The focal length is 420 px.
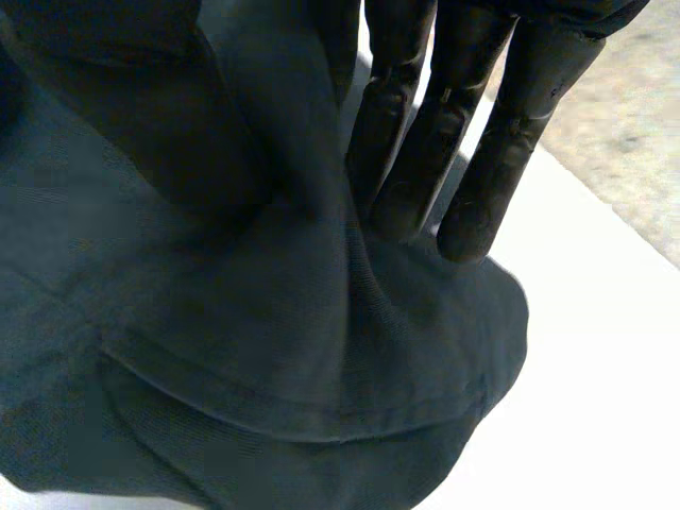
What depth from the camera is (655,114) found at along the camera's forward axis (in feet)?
1.645

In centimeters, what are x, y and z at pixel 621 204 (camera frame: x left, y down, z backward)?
(-37.7, -6.2, -54.8)

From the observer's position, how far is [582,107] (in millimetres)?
551

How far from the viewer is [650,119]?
1.660ft

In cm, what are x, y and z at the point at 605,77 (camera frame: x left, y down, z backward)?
(-34.1, -22.2, -52.6)

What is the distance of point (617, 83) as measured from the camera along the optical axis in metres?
0.519

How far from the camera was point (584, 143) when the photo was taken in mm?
560

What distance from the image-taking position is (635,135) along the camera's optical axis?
52.0cm

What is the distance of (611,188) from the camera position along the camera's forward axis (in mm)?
551

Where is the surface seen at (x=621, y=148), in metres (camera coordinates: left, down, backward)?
(-0.366, -0.133, -0.533)

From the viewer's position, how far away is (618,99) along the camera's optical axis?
20.56 inches

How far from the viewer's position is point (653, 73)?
1.618ft
